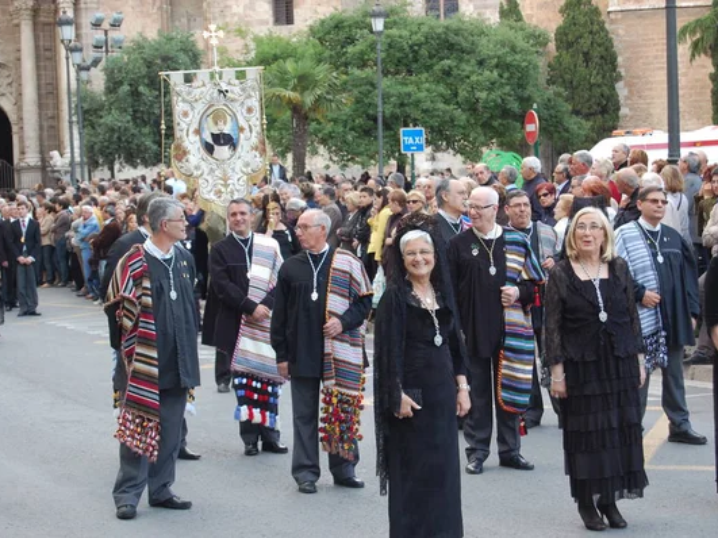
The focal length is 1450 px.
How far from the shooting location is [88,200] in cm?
2807

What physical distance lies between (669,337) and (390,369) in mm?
3752

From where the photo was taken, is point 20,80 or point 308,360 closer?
point 308,360

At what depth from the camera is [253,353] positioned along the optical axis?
1117cm

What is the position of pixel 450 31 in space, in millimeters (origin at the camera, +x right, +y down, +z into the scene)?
(2315, -5976, 36547)

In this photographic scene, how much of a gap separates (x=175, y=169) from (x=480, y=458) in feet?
29.6

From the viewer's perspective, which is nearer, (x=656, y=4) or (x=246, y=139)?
(x=246, y=139)

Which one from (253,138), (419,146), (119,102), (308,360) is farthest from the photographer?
(119,102)

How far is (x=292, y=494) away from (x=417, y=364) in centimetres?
242

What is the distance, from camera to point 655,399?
13442 mm

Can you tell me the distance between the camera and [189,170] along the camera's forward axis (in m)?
18.2

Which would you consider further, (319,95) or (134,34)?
(134,34)

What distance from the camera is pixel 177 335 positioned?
31.1 feet

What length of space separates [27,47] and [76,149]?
4435 millimetres

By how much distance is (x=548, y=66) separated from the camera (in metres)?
40.0

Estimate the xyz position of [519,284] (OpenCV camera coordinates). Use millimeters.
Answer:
(1176, 114, 10601)

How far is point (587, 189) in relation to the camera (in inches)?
491

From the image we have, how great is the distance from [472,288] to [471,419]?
37.5 inches

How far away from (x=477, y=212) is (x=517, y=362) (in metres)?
1.13

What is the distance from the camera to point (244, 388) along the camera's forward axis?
36.7 feet

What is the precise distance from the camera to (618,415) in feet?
28.2

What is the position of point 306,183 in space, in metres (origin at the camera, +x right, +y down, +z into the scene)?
(-0.78, -1.27, 21.46)

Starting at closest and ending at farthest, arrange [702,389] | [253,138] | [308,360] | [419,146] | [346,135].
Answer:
[308,360] → [702,389] → [253,138] → [419,146] → [346,135]
